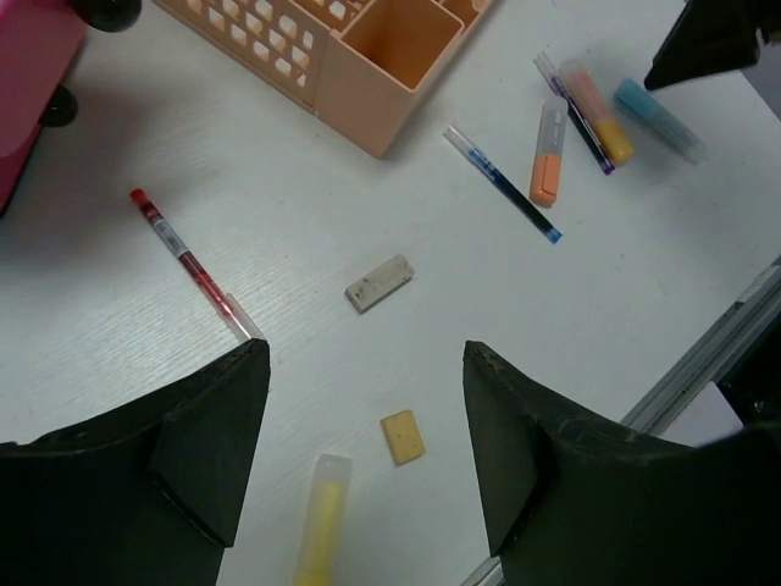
Would you need to subtract from the red pen @ <234, 316>'s x-coordinate to reach the centre's x?

no

Suppose you stand behind the camera facing the same way. Which shoulder, right or left, is the red pen @ <234, 316> closer to?

left

